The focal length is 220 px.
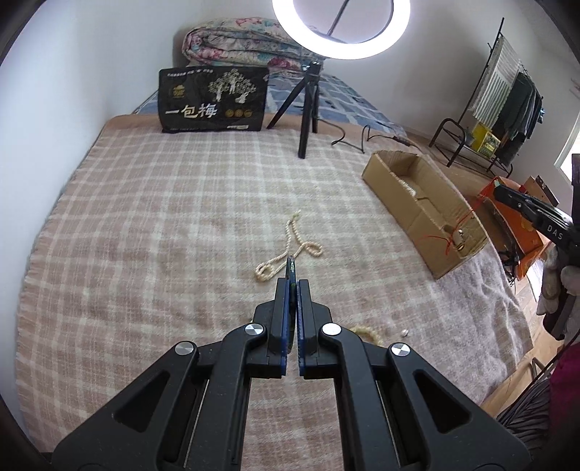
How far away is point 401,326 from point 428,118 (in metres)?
2.290

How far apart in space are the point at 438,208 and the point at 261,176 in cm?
38.7

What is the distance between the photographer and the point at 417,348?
224 millimetres

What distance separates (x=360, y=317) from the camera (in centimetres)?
24.2

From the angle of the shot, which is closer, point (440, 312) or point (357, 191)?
point (440, 312)

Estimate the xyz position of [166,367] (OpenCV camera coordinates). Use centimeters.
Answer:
(-4.0, 4.5, 5.3)

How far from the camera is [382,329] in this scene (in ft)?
0.776

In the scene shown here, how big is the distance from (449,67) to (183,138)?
230.4cm

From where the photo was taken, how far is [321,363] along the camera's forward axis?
0.067m

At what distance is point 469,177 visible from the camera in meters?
1.623

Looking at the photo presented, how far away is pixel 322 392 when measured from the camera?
181 millimetres

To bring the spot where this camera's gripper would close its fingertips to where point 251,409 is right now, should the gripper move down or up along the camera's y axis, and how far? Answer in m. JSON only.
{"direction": "down", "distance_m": 0.137}

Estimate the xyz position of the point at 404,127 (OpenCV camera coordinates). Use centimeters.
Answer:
(110.7, -98.2, 181.5)

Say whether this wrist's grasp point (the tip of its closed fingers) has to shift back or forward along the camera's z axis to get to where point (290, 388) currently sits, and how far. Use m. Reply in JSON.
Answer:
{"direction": "forward", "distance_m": 0.049}

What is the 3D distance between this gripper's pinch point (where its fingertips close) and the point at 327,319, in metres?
0.046

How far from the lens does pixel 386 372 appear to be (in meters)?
0.061

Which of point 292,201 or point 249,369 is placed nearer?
point 249,369

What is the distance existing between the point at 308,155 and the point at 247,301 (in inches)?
12.60

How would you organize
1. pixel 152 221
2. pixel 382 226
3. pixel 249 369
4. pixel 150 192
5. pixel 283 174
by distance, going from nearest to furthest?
pixel 249 369 < pixel 152 221 < pixel 150 192 < pixel 382 226 < pixel 283 174

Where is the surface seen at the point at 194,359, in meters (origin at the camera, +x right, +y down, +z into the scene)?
(-0.033, 0.044, 0.061)

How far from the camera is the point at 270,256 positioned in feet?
0.891

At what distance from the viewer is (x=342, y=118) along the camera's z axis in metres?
0.689

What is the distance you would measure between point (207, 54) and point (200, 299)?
109.0 cm

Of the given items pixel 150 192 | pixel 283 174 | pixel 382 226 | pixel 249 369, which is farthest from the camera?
pixel 283 174

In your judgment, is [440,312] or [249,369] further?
[440,312]

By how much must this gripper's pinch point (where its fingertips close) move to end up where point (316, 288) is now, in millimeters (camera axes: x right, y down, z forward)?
(30, 36, 124)

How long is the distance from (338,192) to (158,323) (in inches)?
13.16
